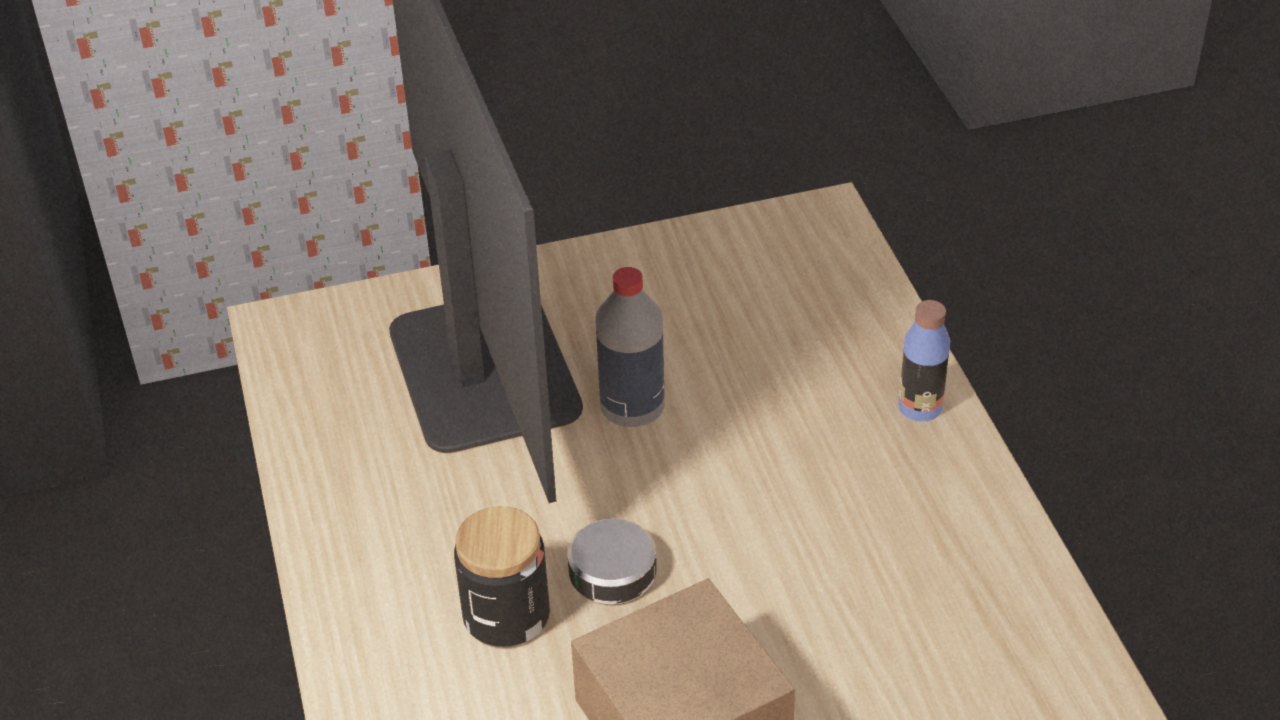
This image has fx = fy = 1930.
- Could you tell me how far apart the can at 612,561 and the monitor at 475,267 really are (metres)? Tell me briefly.
- Roughly 0.33 meters.
- Can you tell how far the can at 612,561 is from the camera (metres)? Tell me briefly.
- Approximately 1.84 meters.
- Give me the range from the camera to pixel 583,692. In metres, please. Tell me briefly.
- The camera is 1.73 meters from pixel 583,692.
- What distance is there between pixel 702,700 and the bottle at 630,352 (metres)? Tell me briefly.
- Around 0.42 meters, point to point.
